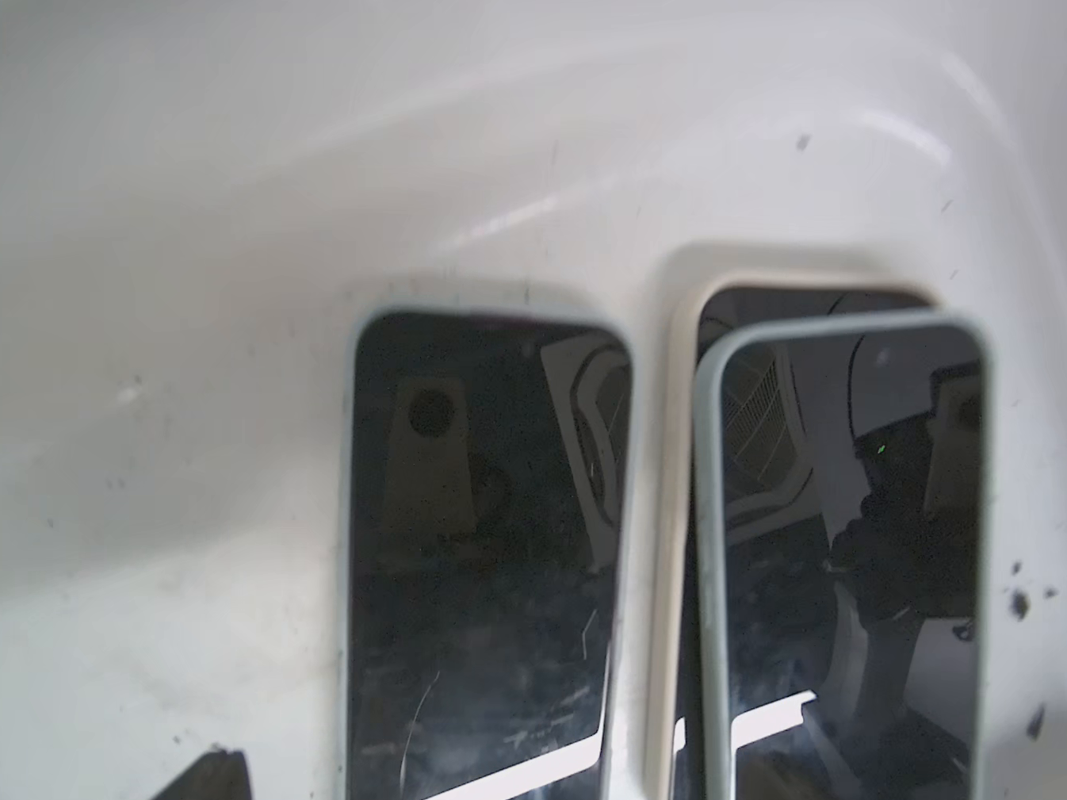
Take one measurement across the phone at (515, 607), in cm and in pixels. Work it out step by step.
Real span: about 7.0 cm
Opposite edges: (348, 601), (615, 612)
Span in pixels = sqrt((615 - 348)^2 + (612 - 601)^2) = 267 px
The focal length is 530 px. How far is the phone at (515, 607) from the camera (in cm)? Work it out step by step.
Depth = focal length * real span / span in pixels = 530 * 7.0 / 267 = 13.9 cm
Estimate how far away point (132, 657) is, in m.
0.132
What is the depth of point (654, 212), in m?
0.131
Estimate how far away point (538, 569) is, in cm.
13.9
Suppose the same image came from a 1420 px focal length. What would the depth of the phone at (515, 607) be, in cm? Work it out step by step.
Depth = focal length * real span / span in pixels = 1420 * 7.0 / 267 = 37.2 cm
